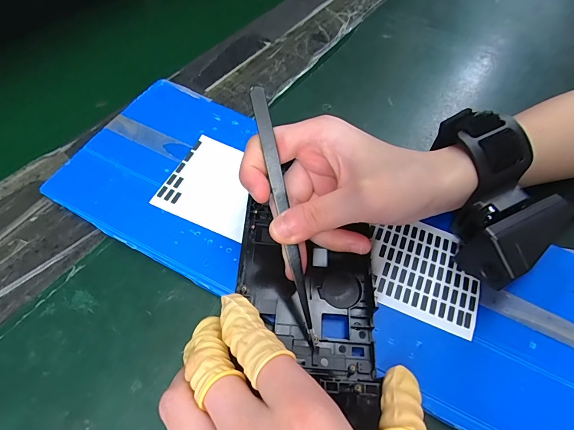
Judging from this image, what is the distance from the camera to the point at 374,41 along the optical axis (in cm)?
35.4

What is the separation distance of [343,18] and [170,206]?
0.29 meters

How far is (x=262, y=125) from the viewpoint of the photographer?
0.18 metres

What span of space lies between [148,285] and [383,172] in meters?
0.14

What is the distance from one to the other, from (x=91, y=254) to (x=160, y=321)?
6.1cm

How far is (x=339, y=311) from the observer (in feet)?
0.62

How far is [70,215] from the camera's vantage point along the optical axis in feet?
0.71

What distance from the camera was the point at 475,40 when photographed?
37.0 cm

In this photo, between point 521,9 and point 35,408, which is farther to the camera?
point 521,9

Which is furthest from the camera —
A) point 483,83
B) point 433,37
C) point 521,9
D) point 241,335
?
point 521,9

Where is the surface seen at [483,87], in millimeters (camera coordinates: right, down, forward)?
(183, -119, 326)

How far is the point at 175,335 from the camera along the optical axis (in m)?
0.19

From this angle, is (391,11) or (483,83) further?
(391,11)

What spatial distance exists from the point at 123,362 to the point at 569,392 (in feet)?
0.75

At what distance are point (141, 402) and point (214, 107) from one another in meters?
0.20

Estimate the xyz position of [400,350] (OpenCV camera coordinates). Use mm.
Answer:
(61, 73, 186)

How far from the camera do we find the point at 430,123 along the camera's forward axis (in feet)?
0.96

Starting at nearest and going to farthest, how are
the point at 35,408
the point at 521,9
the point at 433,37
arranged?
the point at 35,408
the point at 433,37
the point at 521,9

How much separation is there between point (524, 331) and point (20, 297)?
0.920 feet

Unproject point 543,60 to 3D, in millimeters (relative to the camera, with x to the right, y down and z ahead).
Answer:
(265, -160, 362)

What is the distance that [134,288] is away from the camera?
0.648 feet

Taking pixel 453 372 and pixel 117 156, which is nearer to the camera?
pixel 453 372

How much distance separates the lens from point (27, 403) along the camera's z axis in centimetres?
16.4
